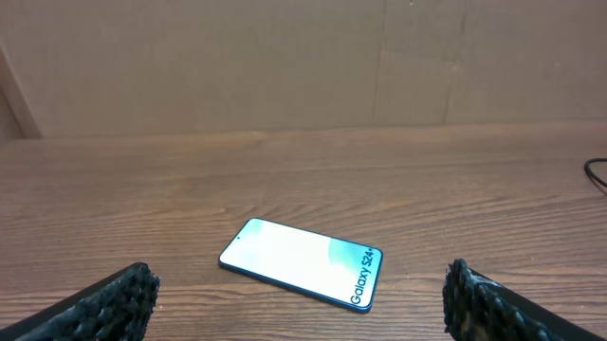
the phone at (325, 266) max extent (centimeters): 15
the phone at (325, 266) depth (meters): 0.30
